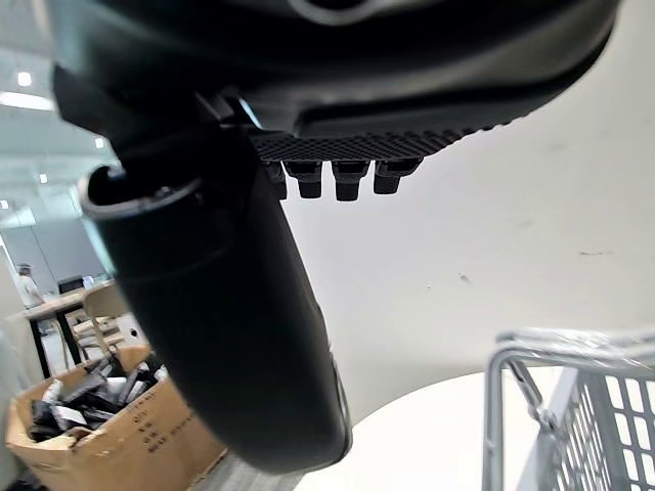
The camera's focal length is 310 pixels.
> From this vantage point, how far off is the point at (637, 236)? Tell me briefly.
Close to 504 mm.
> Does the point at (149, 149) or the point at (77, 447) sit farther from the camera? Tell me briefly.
It's the point at (77, 447).
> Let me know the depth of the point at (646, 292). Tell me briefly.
Looks like 513 mm.
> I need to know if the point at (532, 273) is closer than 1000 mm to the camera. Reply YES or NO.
YES
